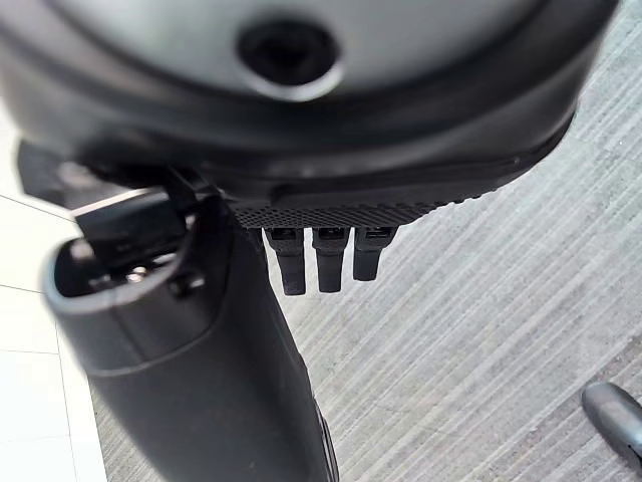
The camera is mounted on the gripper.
Let me know the depth of the spot at column 562, row 407. I need it in millimeters.

527

Let me know the depth of the spot at column 611, row 157. I need it in millimeters.

554

Let me know the depth of the spot at column 635, row 201. I need it in millimeters.

522

Let me know the depth of the spot at column 120, row 221. I need it in millimeters.

49

Let me know the depth of the spot at column 270, row 443. I need it in millimeters.

63

Let me know the depth of the spot at column 588, row 138. I need it in millimeters.

579

